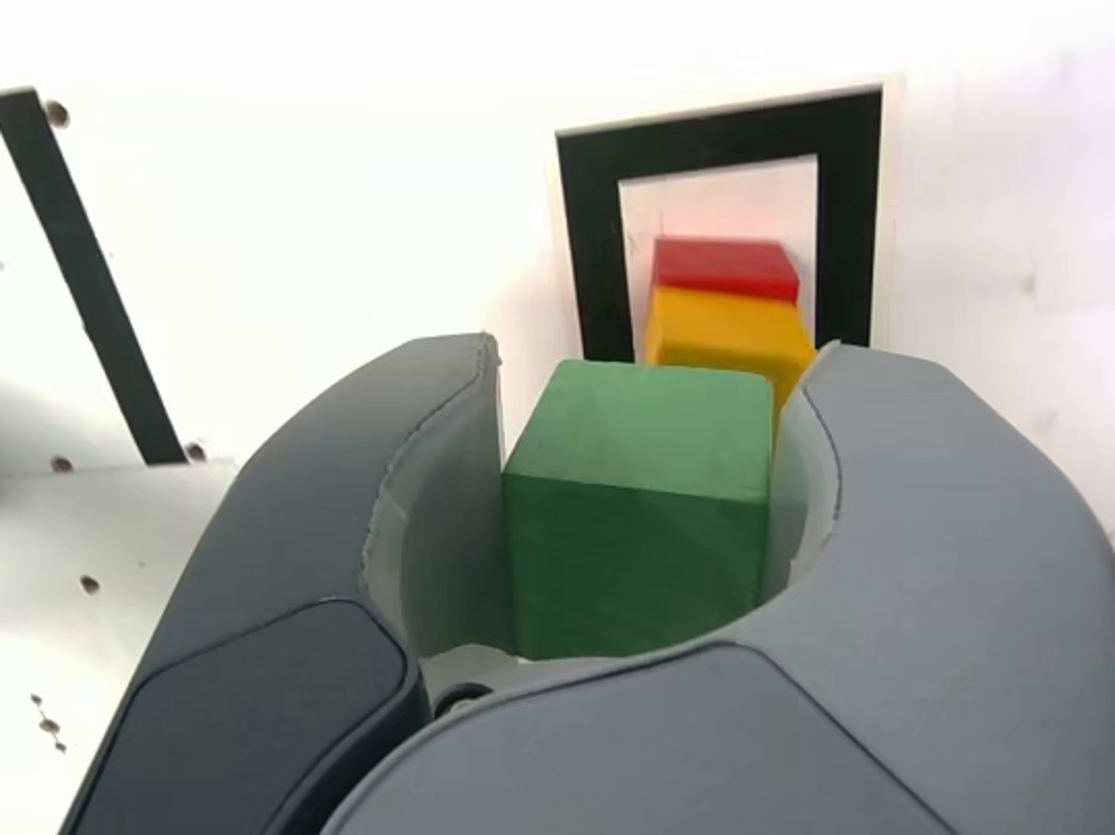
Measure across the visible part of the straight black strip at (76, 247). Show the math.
Actual size ≈ 14.7 cm
Edges: (10, 93), (168, 462)
Size in the image = sqrt((168 - 10)^2 + (462 - 93)^2) = 401 px
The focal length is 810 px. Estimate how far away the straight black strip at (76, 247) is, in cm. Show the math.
Depth = focal length * actual size / size in the image = 810 * 14.7 / 401 = 29.7 cm
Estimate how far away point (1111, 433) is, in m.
0.278
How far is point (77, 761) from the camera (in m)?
0.449
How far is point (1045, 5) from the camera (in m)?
0.223
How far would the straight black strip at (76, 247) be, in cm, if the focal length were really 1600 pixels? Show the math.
Depth = focal length * actual size / size in the image = 1600 * 14.7 / 401 = 58.7 cm
